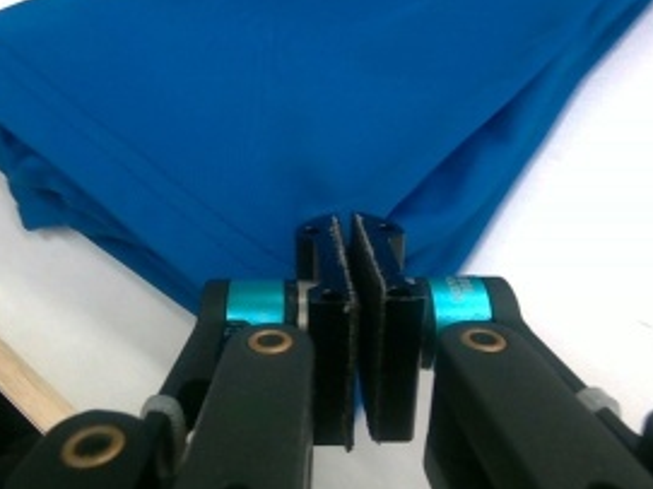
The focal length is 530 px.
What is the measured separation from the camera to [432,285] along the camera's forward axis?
91 mm

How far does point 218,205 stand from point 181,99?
47mm

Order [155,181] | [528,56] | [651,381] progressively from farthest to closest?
1. [528,56]
2. [155,181]
3. [651,381]

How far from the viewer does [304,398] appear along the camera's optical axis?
6.2 cm

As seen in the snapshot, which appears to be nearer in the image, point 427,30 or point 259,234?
point 259,234

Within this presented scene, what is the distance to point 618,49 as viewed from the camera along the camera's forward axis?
0.19m

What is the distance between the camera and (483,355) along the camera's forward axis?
7.0 centimetres

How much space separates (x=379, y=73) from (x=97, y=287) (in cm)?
12.2

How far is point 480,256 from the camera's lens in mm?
151

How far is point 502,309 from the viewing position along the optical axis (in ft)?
0.28

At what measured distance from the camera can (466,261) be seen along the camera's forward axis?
0.15 metres

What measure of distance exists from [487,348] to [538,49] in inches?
5.93

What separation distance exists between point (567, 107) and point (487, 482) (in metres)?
0.15

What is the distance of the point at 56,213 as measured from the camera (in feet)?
0.53

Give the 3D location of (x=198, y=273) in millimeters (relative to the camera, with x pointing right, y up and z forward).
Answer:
(-34, -8, 137)

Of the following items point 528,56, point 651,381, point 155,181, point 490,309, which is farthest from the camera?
point 528,56

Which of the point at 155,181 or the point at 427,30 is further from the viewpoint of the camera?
the point at 427,30

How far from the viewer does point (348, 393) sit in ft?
0.28

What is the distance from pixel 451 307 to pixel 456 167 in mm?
92

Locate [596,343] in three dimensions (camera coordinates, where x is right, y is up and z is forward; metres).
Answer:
(0.070, -0.026, 0.140)

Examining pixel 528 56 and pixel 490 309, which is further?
pixel 528 56

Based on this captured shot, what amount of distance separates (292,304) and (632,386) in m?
0.10

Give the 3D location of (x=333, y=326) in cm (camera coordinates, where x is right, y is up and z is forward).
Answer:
(0.1, -1.3, 8.3)
